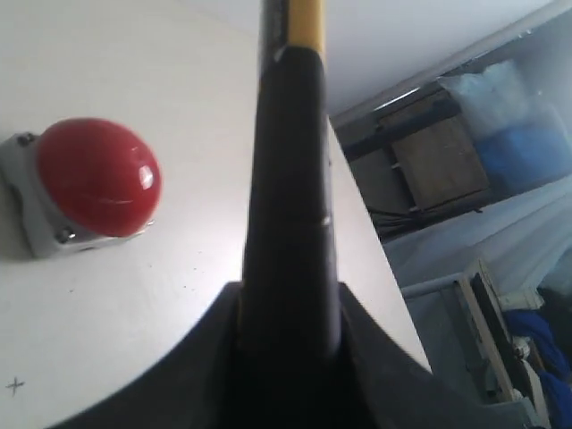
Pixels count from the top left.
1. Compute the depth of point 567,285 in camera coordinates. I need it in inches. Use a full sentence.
From the viewpoint of this photo, point 567,285 is 113.6 inches away.
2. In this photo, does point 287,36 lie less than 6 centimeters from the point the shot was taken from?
No.
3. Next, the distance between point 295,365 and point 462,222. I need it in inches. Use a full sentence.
Point 295,365 and point 462,222 sit about 85.5 inches from each other.
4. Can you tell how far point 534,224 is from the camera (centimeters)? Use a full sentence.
From the viewpoint of this photo, point 534,224 is 191.7 centimeters away.
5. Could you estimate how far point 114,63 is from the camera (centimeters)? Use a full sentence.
In camera coordinates, point 114,63 has a depth of 43.5 centimeters.
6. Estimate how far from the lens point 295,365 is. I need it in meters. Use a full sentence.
Point 295,365 is at a depth of 0.077 meters.
